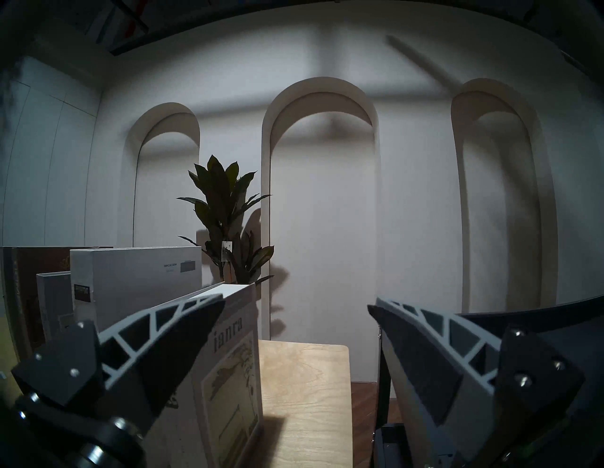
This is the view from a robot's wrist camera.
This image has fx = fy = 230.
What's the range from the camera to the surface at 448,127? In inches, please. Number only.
54
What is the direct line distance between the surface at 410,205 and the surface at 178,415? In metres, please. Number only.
1.51
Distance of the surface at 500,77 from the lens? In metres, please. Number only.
1.30
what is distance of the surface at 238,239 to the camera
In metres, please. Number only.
1.49
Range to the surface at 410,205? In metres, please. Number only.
1.40
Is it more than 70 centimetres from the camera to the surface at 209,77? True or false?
true
